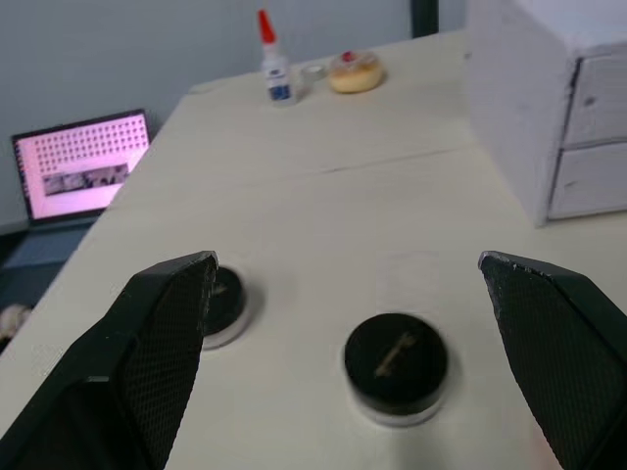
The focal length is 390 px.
The spot at pixel 330,80: how much farther than the spot at pixel 239,334?
284 mm
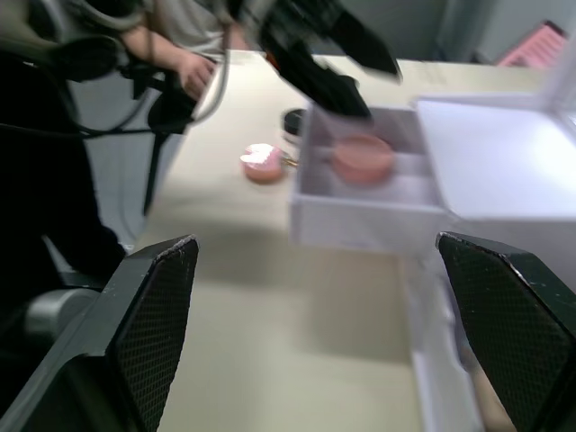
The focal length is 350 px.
The spot at pixel 335,133: how much farther than the spot at pixel 167,287?
278 mm
